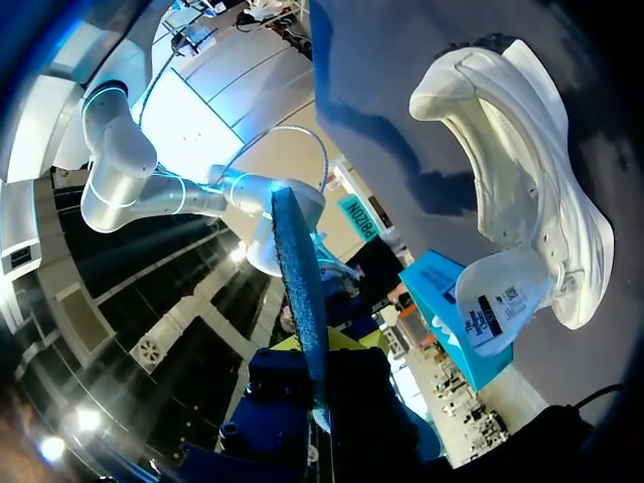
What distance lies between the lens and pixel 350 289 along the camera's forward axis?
0.848ft

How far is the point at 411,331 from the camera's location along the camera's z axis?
3.177 meters

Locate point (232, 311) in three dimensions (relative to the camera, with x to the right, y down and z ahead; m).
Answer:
(-2.412, 1.792, 5.337)

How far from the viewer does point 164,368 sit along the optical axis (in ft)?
9.042

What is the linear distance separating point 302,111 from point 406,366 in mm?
7059

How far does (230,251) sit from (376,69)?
675.0 centimetres

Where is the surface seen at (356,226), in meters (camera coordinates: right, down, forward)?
(0.305, -0.164, 1.763)

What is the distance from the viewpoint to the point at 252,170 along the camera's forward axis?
6.307 feet

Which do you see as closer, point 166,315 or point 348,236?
point 348,236

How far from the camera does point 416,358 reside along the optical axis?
5.904 m

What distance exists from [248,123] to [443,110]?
2185mm

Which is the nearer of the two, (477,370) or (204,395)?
(477,370)

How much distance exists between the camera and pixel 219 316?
485.0 centimetres

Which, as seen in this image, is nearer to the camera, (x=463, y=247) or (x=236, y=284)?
(x=463, y=247)

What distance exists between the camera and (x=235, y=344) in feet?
15.960

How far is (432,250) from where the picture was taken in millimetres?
625

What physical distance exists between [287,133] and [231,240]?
17.445 ft

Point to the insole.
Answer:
(302, 282)
